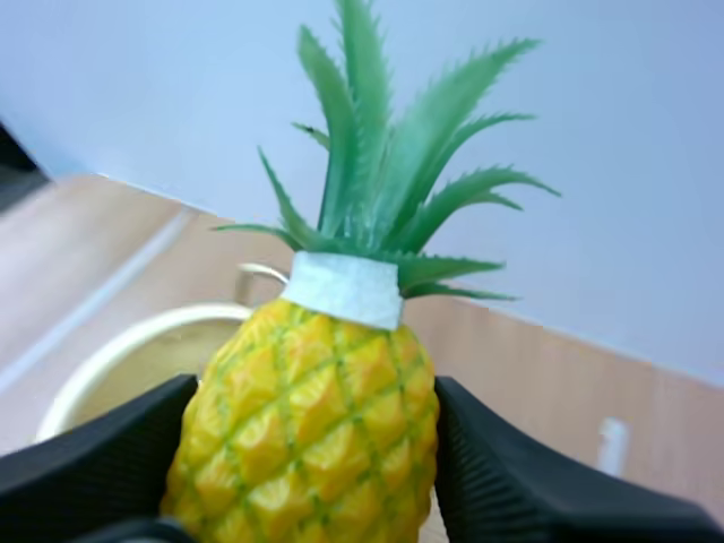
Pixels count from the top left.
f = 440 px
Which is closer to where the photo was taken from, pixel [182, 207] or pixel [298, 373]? The closer one is pixel [298, 373].
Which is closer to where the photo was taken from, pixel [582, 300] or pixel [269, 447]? The closer one is pixel [269, 447].
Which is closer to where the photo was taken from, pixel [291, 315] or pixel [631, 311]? The closer one is pixel [291, 315].
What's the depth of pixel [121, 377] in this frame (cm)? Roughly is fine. Looks like 29cm.
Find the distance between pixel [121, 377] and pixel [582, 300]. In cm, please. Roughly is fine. Around 32cm, point to point.
